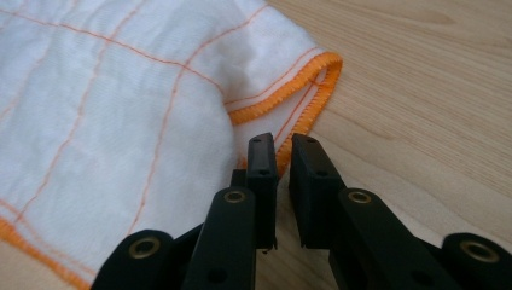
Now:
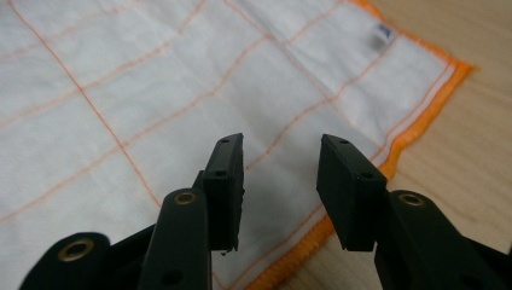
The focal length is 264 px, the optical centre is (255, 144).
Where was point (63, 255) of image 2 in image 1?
on the gripper
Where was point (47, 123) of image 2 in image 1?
out of view
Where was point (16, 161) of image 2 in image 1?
out of view
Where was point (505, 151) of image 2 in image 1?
[421, 72]
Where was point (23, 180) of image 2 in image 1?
out of view
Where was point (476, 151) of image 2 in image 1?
[394, 76]
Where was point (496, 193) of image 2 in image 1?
[413, 111]
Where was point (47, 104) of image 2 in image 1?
out of view
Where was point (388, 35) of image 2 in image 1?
out of view
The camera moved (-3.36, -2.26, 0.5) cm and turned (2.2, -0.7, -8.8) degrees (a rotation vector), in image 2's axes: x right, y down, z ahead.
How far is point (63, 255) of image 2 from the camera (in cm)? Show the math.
Same point in image 1: it moves with the camera, so can't triangulate
Depth: about 5.3 cm
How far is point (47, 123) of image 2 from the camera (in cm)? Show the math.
Same point in image 1: out of view, so can't triangulate
Depth: about 12.9 cm
